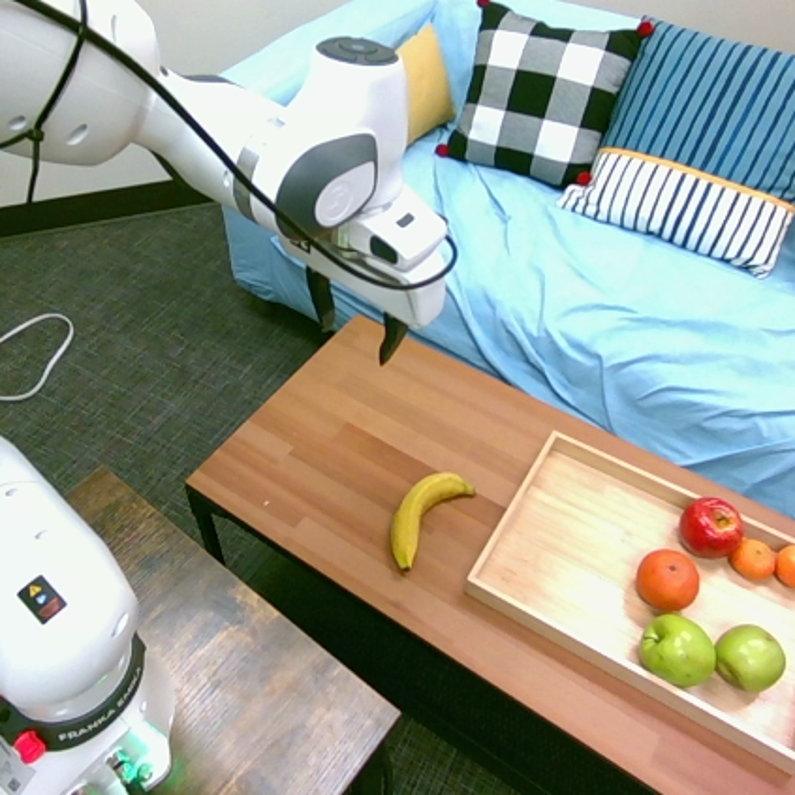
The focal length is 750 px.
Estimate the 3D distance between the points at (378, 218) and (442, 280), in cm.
9.3
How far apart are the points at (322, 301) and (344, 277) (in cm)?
7.8
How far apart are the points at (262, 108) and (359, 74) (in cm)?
8.6
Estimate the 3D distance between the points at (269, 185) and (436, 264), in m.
0.203
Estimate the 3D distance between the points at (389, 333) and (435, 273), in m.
0.112
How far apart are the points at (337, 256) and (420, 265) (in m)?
0.110
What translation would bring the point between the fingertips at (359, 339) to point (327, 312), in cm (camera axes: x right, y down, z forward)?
-3.8, -3.0, -0.8
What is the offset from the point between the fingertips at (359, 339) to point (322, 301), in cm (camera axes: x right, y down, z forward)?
-4.4, -4.3, -1.4
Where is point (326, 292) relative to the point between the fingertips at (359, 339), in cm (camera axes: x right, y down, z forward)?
-3.9, -5.2, -3.0
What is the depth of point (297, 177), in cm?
59.1
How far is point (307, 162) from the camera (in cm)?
58.9
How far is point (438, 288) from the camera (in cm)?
74.8
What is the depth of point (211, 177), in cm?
64.3
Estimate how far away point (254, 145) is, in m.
0.610
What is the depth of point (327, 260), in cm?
80.9
